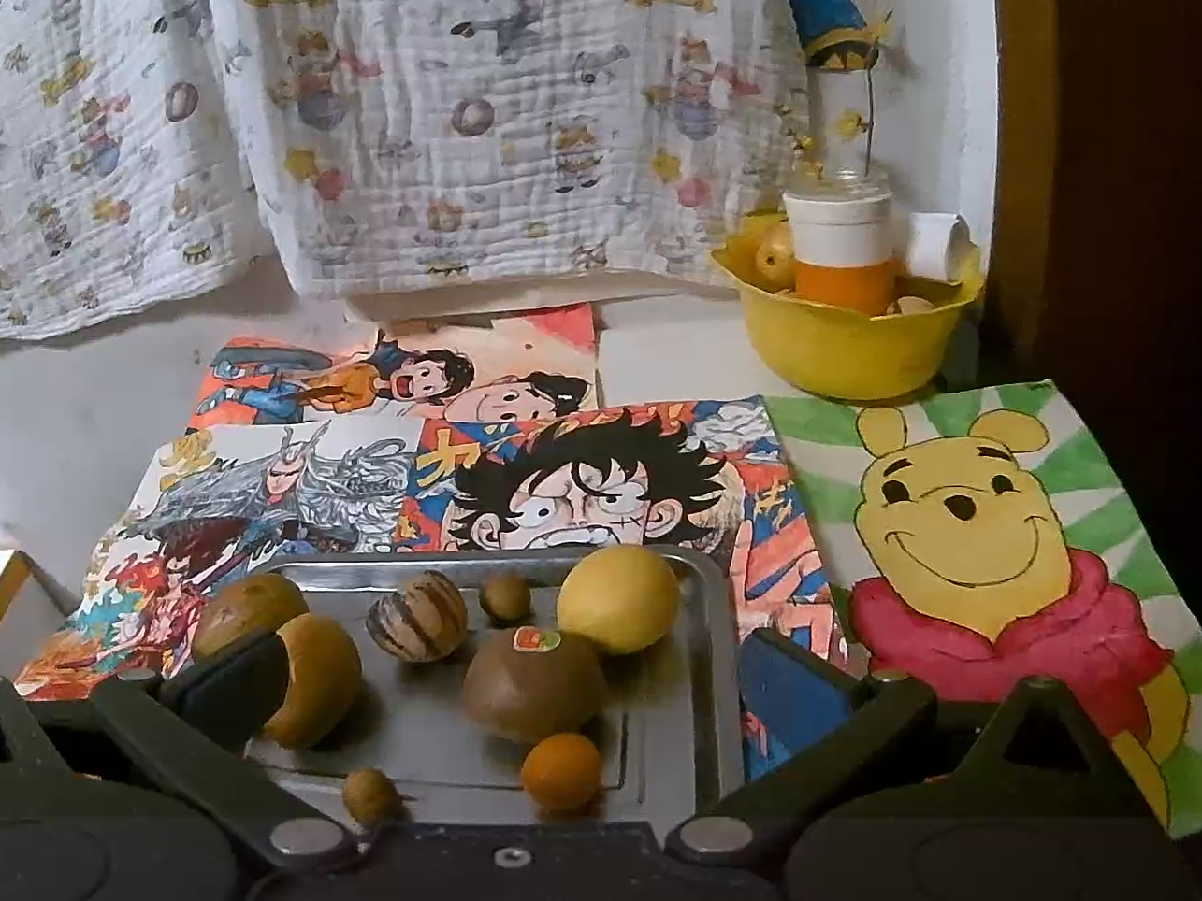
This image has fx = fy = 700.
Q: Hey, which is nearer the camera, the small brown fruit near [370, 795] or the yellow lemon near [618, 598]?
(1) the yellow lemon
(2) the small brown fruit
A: (2) the small brown fruit
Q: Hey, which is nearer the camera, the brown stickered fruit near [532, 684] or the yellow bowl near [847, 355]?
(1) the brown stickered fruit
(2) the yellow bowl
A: (1) the brown stickered fruit
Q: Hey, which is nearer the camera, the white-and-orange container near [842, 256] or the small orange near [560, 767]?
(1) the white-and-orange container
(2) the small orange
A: (2) the small orange
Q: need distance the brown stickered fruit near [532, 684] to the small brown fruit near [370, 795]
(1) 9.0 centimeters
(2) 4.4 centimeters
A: (1) 9.0 centimeters
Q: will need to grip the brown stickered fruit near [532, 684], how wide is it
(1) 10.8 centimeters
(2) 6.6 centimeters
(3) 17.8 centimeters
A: (2) 6.6 centimeters
